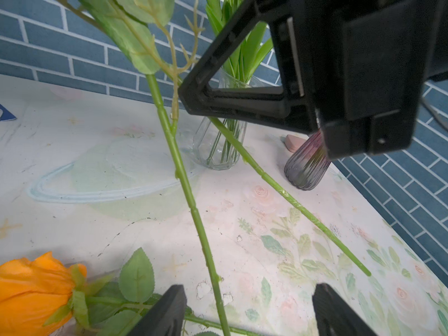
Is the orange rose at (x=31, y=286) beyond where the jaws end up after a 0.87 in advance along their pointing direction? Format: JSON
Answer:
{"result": true}
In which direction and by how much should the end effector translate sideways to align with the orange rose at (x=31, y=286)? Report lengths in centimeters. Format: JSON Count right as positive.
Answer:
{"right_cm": -17.6}
